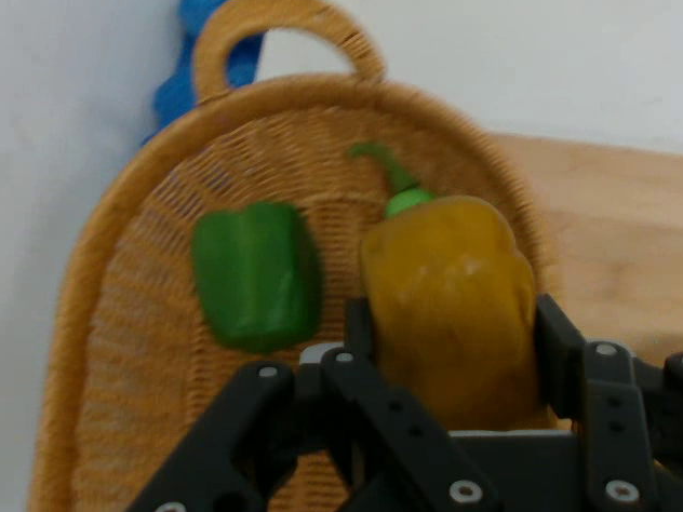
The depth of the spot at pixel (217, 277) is 13 in.
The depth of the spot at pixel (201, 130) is 15 in.
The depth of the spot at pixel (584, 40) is 16 in.
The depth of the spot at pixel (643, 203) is 15 in.
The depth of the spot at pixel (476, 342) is 7 in.
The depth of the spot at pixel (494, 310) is 7 in.
